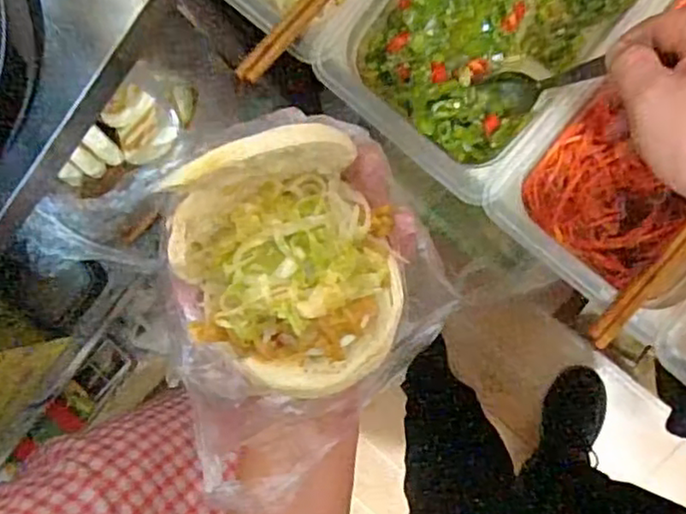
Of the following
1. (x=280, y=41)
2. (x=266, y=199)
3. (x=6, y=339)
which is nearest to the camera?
(x=266, y=199)

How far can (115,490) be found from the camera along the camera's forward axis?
0.475m

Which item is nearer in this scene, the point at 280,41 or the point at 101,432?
the point at 280,41

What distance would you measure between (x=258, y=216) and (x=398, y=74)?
21.3 cm

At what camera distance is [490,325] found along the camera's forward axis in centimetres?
117.5

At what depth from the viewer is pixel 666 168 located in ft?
1.113

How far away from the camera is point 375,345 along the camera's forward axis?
0.328 meters

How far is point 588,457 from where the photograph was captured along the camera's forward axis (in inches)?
44.16

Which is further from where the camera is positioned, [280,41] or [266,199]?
[280,41]

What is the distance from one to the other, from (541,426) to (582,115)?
79.0cm

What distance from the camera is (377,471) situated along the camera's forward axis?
1260 millimetres

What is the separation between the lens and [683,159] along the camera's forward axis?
1.094 feet

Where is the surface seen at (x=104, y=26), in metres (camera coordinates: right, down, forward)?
(-0.181, -0.171, 0.523)

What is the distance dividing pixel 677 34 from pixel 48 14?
0.431m

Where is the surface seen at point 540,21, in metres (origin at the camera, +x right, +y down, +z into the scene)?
(0.137, -0.161, 0.492)

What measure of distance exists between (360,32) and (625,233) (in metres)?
0.228

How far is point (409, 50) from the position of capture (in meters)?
0.494

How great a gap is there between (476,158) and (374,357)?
209 millimetres

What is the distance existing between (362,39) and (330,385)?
26.3 cm

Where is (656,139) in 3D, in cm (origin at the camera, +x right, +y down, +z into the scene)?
(15.3, -5.5, 33.9)

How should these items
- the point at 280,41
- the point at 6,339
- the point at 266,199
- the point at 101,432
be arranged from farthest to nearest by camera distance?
the point at 6,339
the point at 101,432
the point at 280,41
the point at 266,199

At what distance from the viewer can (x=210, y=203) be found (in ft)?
1.063
